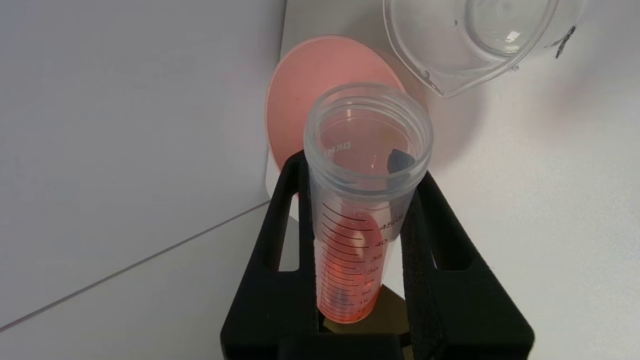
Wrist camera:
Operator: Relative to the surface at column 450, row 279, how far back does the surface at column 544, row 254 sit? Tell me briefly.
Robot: I'd say 20.3 centimeters.
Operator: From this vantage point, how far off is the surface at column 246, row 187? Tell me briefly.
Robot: Somewhere near 45.6 centimeters.
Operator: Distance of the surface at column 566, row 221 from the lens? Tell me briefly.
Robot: Depth: 26.1 centimeters.
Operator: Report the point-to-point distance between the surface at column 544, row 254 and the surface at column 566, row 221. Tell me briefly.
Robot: Close to 3.4 centimeters.
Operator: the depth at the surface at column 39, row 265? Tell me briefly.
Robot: About 29.4 centimeters from the camera.
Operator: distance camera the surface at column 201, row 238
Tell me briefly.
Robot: The surface at column 201, row 238 sits about 43.6 centimeters away.
